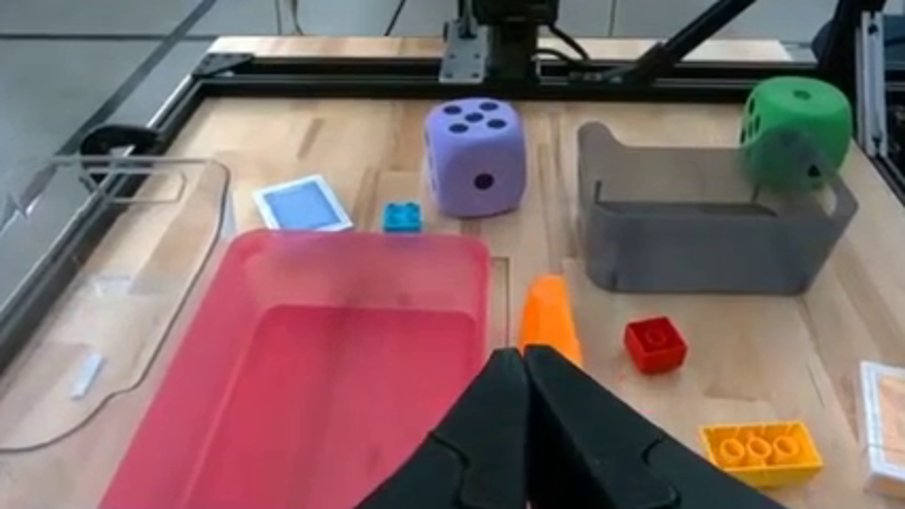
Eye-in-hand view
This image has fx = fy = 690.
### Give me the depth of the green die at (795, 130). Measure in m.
approx. 0.597 meters

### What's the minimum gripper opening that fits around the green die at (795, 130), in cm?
approx. 9.7 centimeters

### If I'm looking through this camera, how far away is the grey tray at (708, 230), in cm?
approx. 49.5 centimeters

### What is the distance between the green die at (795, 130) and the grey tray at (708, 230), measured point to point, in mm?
approx. 178 millimeters

